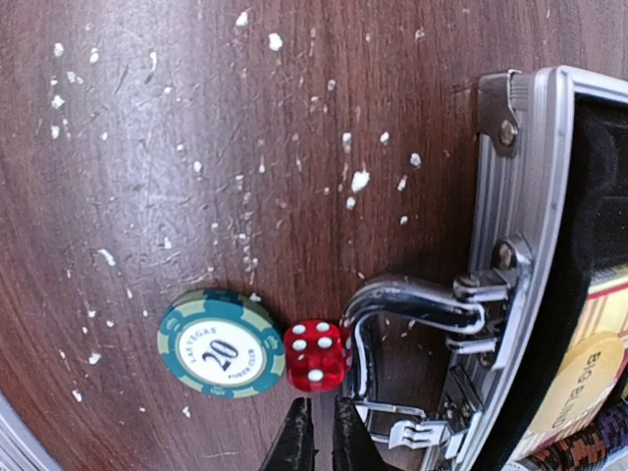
A grasp on the small red die at (317, 358) requires a jaw opening of about 0.02 meters.
